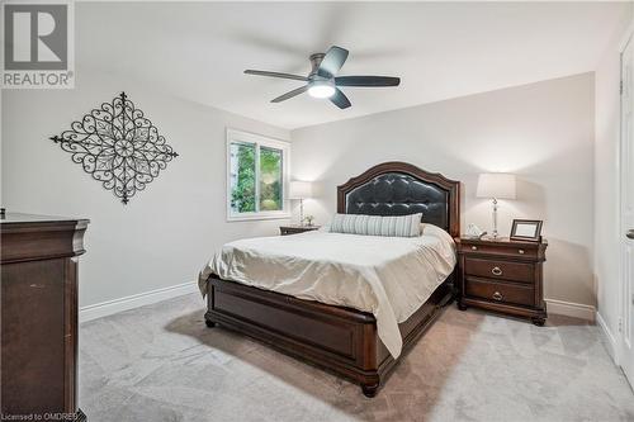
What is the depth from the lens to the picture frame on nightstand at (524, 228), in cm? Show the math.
Edge pixels: (510, 230), (541, 230)
True span across the view ≈ 32.2 cm
Span in pixels = 541 - 510 = 31 px
Focal length ≈ 310 px
Depth = focal length × true span / span in pixels = 310 × 32.2 / 31 = 322.0 cm
